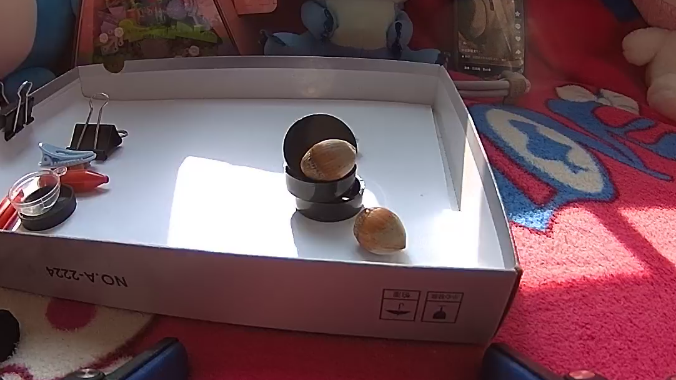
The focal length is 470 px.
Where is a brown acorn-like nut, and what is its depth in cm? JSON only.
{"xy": [380, 233], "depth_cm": 18.8}
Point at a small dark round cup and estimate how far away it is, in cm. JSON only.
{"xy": [314, 129], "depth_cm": 20.7}
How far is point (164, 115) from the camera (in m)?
0.31
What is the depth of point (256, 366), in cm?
14.9
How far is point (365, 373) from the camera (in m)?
0.15
